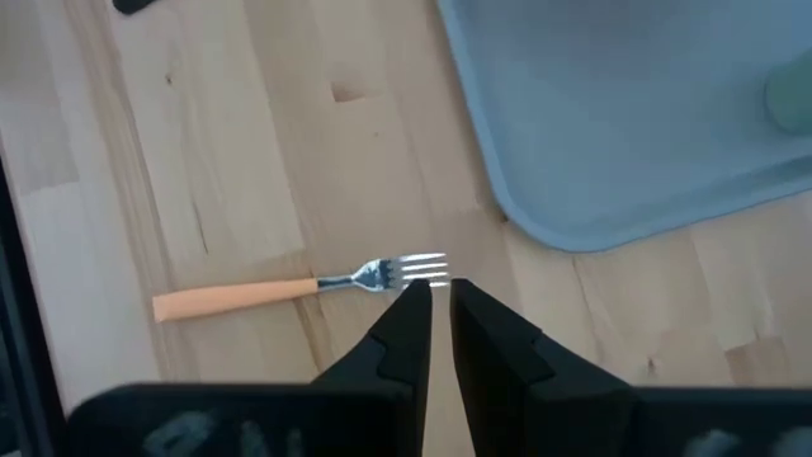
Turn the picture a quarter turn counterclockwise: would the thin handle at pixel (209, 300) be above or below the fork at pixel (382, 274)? below
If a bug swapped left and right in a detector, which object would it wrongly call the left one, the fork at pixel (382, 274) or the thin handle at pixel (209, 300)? the fork
